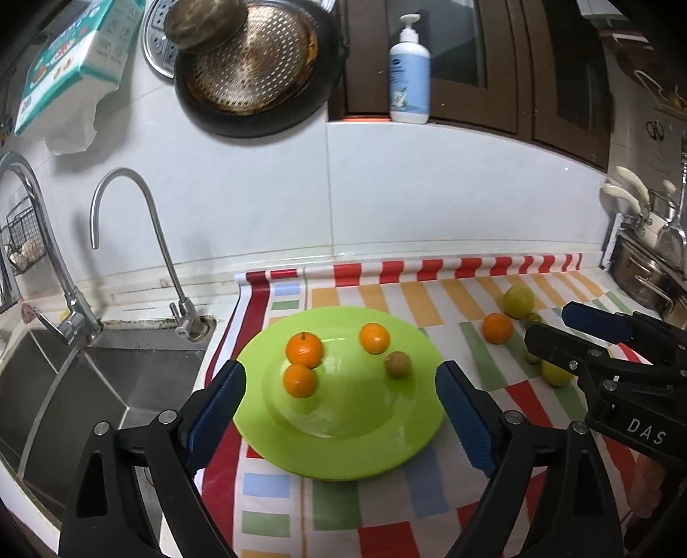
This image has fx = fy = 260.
[request] How much farther from the viewer is pixel (415,82) than pixel (272,452)?
[reply] Approximately 9.2 centimeters.
[request] Which is at a greater distance from the camera, pixel (160,438) or pixel (214,137)?
[reply] Pixel (214,137).
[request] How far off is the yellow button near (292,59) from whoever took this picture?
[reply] Not found.
[request] Could you estimate how much farther pixel (262,274) is from the camera than the large yellow-green fruit near (518,300)?
[reply] Approximately 7.8 centimeters.
[request] From where this photo was taken, how far away is the lime green plate near (344,447)?
[reply] Approximately 19.5 centimeters.
